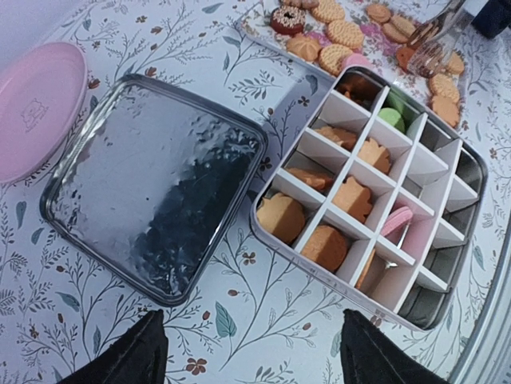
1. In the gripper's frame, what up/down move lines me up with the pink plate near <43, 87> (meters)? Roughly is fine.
0.09 meters up
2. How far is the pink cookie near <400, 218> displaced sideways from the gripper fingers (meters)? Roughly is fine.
0.12 meters right
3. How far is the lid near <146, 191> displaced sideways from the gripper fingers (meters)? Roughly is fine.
0.10 meters left
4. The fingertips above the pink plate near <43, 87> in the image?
no
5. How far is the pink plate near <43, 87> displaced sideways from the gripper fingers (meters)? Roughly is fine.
0.27 meters left
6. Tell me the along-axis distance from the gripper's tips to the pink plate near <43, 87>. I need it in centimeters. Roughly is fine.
roughly 23 centimeters
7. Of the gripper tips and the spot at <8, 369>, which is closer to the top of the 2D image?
the gripper tips
